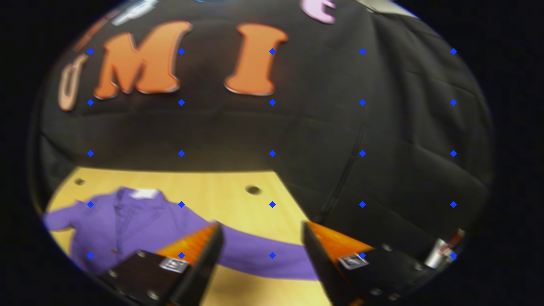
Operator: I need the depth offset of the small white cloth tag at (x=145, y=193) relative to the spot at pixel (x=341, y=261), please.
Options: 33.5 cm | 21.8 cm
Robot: 33.5 cm
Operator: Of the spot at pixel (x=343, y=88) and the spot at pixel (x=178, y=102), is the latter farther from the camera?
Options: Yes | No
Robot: No
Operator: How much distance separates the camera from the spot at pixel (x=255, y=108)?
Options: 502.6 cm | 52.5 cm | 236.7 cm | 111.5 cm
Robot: 52.5 cm
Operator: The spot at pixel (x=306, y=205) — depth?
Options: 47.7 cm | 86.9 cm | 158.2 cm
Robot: 86.9 cm
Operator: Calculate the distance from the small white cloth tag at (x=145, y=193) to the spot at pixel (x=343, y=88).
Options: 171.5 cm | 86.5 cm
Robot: 86.5 cm
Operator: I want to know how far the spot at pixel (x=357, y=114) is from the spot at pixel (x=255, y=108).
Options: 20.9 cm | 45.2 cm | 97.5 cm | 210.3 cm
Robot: 45.2 cm
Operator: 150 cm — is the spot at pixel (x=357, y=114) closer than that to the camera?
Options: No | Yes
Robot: Yes
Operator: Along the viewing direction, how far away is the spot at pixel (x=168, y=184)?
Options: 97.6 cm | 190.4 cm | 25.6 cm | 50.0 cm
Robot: 50.0 cm
